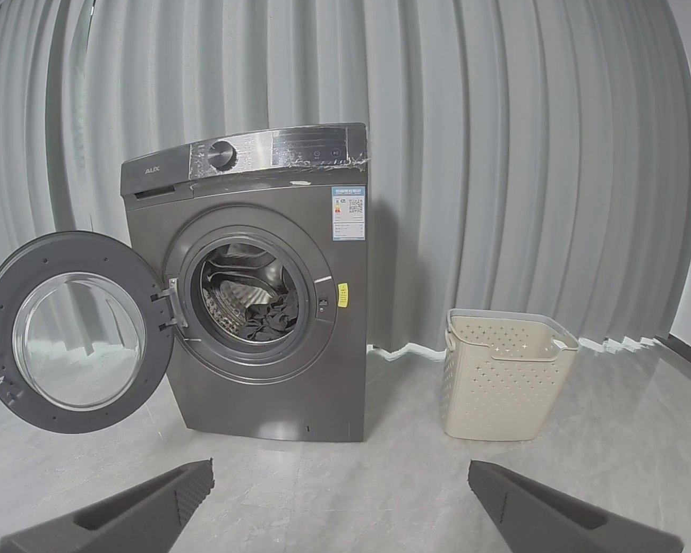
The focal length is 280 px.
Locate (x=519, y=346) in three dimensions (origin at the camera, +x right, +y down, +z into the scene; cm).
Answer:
(61.6, 22.6, 85.7)

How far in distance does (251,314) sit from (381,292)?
598 millimetres

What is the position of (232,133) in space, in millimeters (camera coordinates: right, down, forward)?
(-452, -606, 1051)

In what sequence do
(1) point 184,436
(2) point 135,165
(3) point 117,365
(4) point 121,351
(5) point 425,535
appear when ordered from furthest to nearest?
(4) point 121,351, (3) point 117,365, (1) point 184,436, (2) point 135,165, (5) point 425,535

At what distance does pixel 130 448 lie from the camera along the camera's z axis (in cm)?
64.4

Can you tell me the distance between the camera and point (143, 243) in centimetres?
59.5

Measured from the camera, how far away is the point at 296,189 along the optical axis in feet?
1.834

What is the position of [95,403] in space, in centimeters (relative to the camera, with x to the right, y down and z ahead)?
(-57.9, 26.8, 44.5)

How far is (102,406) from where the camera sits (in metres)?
0.450

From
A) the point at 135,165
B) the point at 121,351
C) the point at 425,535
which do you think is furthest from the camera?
the point at 121,351

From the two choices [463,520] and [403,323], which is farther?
[403,323]

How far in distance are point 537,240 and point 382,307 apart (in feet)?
2.606

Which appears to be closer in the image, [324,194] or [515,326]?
[324,194]

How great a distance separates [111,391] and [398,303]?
1.092 meters

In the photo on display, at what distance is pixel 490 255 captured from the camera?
3.764ft

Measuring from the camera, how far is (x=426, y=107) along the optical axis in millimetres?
1038

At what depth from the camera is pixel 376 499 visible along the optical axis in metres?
0.547

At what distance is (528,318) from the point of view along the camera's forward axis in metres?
0.845

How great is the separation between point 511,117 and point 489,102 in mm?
114

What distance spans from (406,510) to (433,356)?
2.618ft

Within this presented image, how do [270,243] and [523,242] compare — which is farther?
[523,242]

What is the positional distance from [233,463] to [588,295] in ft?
5.814

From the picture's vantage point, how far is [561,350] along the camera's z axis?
0.617 m
